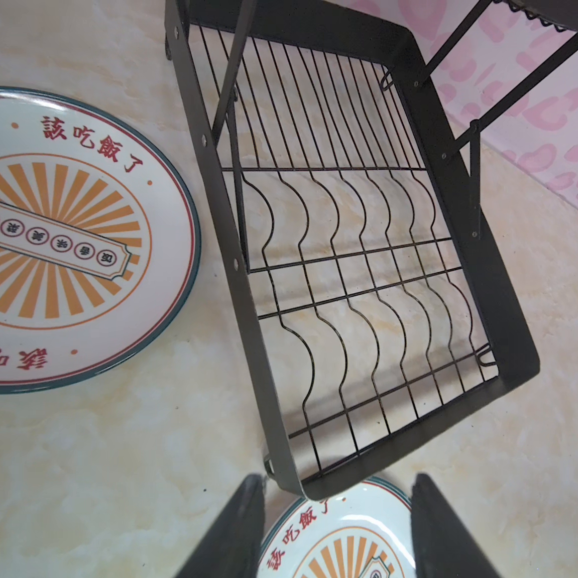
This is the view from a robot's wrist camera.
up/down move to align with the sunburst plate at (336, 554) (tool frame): 21 centimeters down
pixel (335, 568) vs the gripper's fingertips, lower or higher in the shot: lower
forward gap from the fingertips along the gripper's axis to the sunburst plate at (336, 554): 9 centimeters
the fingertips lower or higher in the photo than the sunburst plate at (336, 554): higher
